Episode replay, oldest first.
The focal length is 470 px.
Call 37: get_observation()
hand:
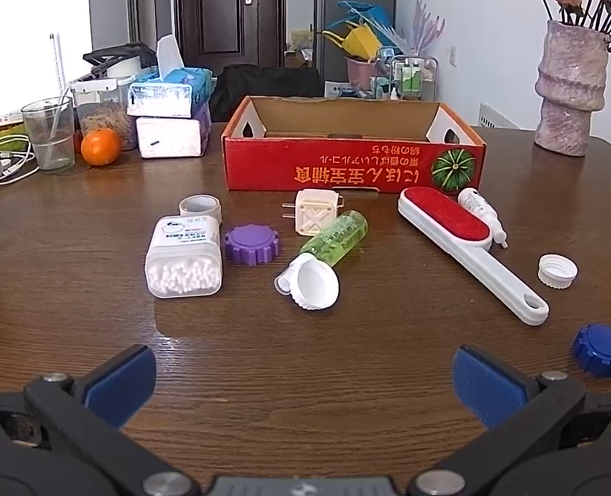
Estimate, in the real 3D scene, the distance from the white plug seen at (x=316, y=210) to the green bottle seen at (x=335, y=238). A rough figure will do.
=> 5 cm
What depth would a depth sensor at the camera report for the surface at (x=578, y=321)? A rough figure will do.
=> 37 cm
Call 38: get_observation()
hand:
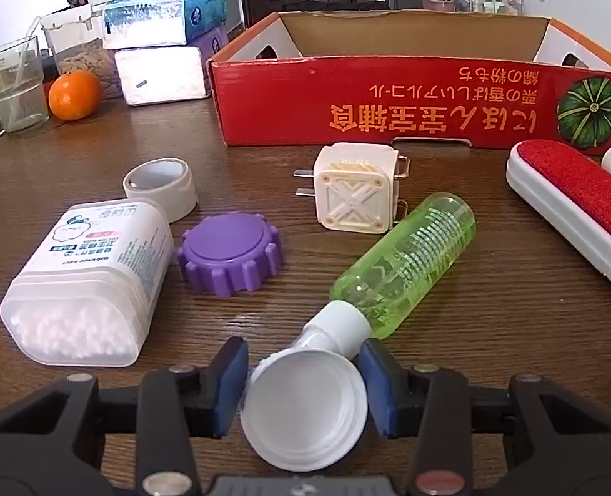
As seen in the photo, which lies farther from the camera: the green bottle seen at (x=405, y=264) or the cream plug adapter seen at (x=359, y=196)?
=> the cream plug adapter
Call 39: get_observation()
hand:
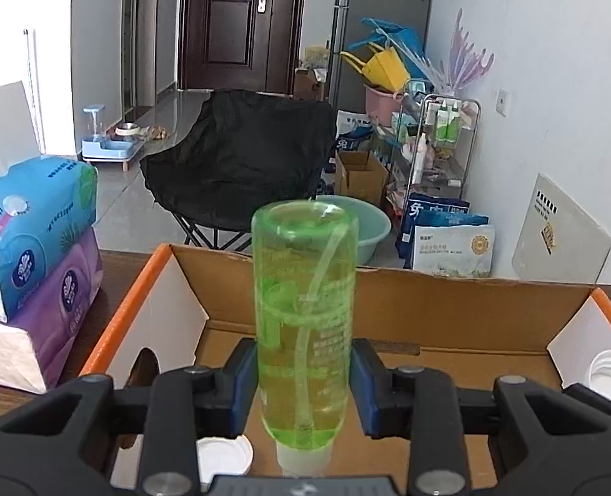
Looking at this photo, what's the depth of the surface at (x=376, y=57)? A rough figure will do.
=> 232 cm
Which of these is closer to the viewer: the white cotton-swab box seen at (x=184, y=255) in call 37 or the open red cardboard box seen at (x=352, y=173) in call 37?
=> the white cotton-swab box
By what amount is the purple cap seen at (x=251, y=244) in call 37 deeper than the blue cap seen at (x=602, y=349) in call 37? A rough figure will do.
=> 13 cm
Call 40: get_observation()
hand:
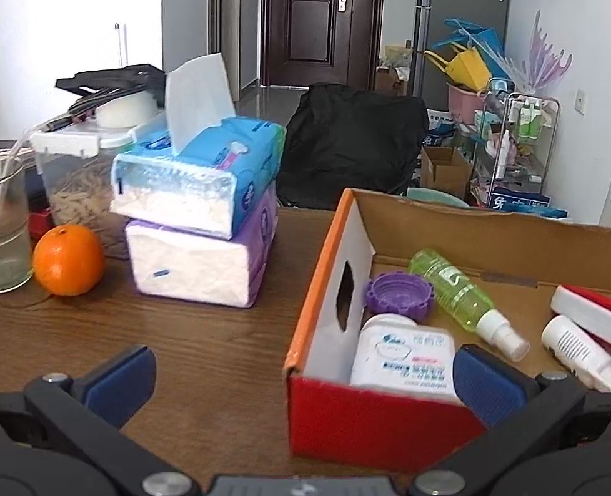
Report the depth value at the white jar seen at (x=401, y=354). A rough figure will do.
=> 27 cm
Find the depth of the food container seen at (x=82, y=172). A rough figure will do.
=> 37 cm
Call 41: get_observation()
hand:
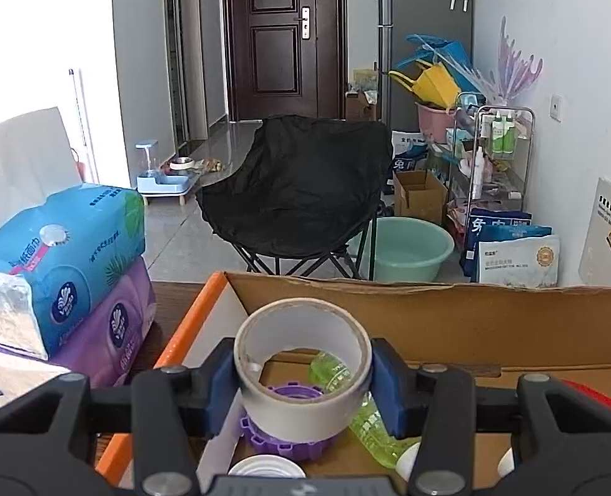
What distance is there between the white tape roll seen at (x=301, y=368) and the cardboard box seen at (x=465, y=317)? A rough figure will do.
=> 11 cm
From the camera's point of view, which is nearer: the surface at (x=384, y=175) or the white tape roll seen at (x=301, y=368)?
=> the white tape roll seen at (x=301, y=368)
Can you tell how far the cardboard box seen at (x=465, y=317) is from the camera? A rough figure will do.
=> 29 cm
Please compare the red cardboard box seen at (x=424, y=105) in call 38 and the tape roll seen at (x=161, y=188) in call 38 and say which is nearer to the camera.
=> the tape roll
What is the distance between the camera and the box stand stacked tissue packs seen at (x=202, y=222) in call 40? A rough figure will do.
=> 33 cm
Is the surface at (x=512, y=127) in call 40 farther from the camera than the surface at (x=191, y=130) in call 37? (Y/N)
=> Y
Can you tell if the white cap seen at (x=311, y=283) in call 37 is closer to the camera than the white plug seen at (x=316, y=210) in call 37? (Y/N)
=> Y
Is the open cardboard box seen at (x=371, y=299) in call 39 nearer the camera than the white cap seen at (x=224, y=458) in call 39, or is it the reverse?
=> the white cap
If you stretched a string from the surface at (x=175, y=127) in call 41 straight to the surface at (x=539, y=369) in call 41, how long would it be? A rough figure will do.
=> 336 cm
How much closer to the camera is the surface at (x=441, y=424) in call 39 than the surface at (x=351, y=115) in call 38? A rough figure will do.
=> 25 cm
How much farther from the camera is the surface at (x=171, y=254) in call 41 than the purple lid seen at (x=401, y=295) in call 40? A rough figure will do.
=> 174 cm
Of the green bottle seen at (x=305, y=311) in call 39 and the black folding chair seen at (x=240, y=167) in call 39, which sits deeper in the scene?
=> the black folding chair
